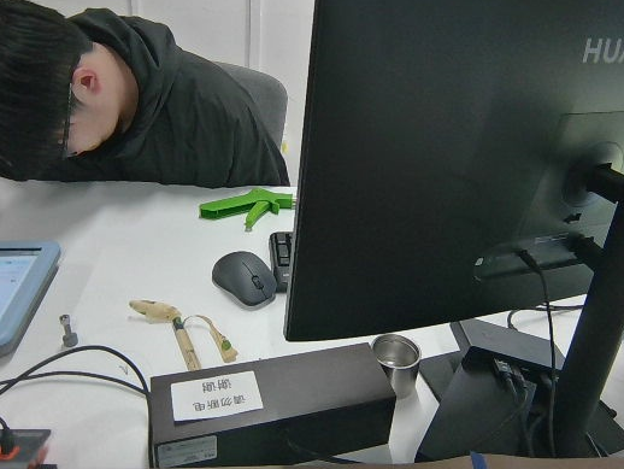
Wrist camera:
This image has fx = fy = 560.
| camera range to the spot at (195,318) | 28.5in |
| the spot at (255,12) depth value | 80.9in |
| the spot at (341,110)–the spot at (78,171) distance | 29.9in |
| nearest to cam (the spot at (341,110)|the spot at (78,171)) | the spot at (341,110) |
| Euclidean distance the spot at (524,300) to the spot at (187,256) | 19.5in |
